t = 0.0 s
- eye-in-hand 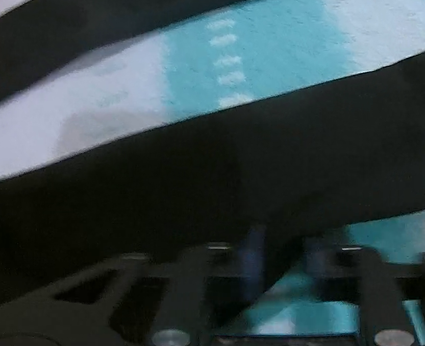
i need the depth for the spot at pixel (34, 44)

279 millimeters.

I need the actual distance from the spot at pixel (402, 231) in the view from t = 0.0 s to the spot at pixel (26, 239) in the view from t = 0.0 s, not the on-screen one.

180 millimeters.

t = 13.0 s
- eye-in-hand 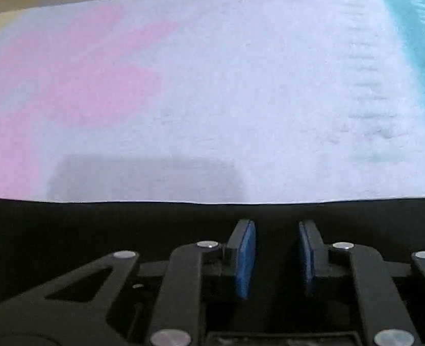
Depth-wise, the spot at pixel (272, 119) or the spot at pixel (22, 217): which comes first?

The spot at pixel (22, 217).

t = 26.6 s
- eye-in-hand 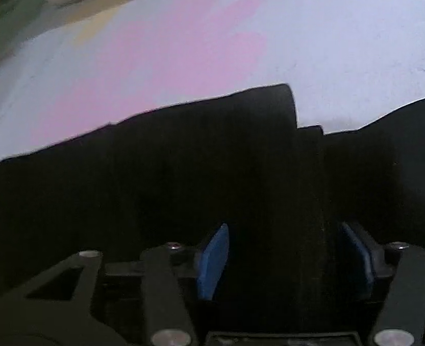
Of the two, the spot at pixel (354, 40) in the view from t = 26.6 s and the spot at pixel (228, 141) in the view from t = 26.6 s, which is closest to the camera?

The spot at pixel (228, 141) in the view from t = 26.6 s.

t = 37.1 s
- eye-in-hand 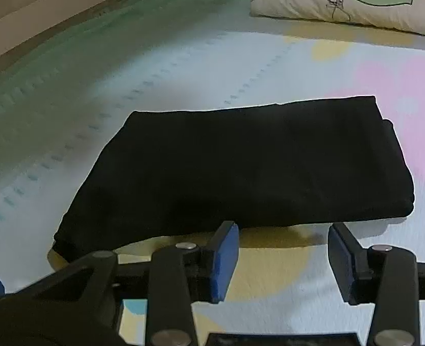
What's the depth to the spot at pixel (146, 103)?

555 millimeters.

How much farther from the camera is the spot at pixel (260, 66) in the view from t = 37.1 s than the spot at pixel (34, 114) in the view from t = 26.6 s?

201 millimeters.

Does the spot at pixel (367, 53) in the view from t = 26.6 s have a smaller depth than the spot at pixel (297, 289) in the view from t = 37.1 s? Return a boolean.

True

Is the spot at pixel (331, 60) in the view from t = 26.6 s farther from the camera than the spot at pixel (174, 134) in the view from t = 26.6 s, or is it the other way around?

The spot at pixel (331, 60) in the view from t = 26.6 s.

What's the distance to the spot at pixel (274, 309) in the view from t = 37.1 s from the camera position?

279 millimeters.

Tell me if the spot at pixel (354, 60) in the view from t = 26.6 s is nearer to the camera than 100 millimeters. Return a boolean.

False

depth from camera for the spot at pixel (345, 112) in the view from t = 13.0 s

224 millimeters.

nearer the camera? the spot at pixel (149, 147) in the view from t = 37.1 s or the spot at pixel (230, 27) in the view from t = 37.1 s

The spot at pixel (149, 147) in the view from t = 37.1 s.

